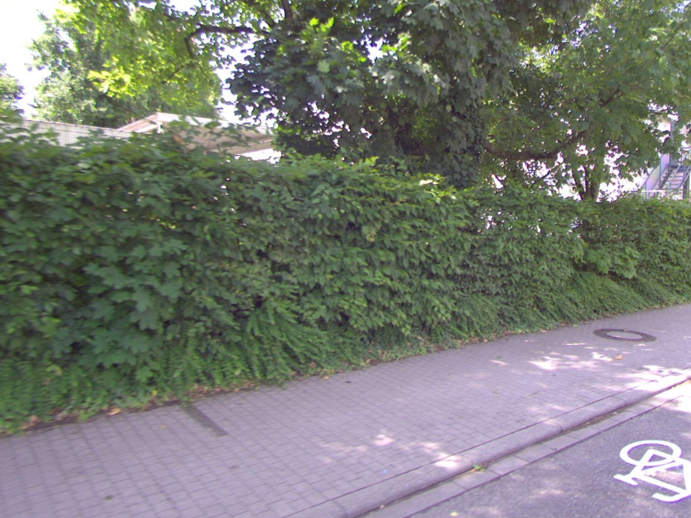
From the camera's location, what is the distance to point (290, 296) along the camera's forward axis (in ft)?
18.9

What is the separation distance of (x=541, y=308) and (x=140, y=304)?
5.59 m

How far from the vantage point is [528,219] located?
7316 millimetres

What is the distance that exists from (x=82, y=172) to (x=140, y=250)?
68 centimetres

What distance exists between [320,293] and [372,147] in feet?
8.94

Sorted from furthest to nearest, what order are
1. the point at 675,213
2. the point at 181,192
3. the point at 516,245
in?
the point at 675,213
the point at 516,245
the point at 181,192

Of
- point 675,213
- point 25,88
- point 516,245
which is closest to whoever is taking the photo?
point 516,245

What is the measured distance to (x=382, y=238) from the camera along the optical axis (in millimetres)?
5779

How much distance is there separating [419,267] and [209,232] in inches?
98.2

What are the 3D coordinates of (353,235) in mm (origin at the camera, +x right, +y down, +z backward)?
(88, -238, -5673)

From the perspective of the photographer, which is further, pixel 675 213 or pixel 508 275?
pixel 675 213

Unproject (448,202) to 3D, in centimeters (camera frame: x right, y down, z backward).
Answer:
(122, -64, -643)

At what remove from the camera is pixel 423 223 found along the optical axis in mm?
6178

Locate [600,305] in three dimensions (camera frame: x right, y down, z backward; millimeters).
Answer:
(4072, 716, -8645)

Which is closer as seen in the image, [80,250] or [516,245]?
[80,250]

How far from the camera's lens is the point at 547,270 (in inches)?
305

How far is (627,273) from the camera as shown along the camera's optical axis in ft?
30.1

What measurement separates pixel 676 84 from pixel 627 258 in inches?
111

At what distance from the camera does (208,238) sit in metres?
4.66

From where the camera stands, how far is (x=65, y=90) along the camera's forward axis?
29624mm

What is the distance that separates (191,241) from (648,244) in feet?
26.8

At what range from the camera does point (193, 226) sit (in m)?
4.65
